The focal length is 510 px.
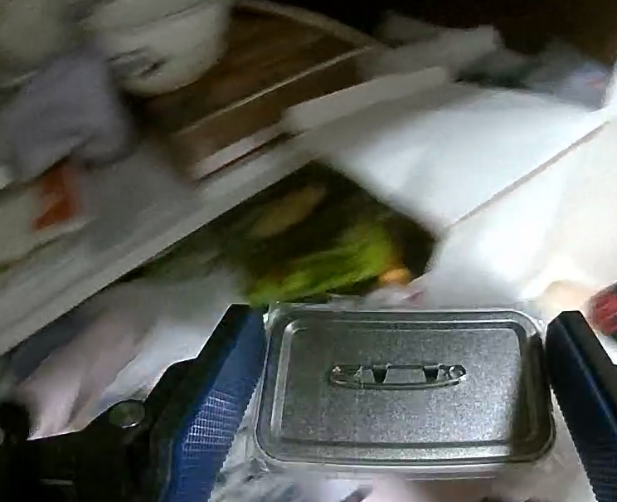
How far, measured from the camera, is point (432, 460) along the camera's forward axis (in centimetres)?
10.1

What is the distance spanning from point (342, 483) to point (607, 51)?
1.736 ft

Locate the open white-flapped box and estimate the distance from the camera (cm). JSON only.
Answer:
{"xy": [614, 192], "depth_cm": 29.9}

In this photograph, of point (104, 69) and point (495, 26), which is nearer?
point (104, 69)

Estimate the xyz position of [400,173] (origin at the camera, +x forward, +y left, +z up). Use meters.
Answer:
(0.267, -0.049, 0.041)

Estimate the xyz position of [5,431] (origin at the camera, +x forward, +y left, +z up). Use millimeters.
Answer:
(261, 189, -115)

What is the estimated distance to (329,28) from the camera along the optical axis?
400 millimetres

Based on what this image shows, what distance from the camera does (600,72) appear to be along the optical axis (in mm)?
484

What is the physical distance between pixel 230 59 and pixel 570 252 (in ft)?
1.00

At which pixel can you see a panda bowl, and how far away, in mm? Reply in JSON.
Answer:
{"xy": [163, 36], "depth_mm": 313}

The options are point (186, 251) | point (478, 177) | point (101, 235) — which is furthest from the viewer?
point (186, 251)

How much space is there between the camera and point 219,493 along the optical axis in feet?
0.91

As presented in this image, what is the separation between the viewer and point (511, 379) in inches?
4.33

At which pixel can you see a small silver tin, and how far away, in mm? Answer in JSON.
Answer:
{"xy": [405, 388], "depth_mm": 111}

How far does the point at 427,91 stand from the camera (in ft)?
1.18

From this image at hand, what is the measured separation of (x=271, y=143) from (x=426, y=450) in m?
0.30

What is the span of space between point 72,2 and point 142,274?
240 millimetres

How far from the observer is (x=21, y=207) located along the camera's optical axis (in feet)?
1.01

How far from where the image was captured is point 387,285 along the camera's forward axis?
385mm
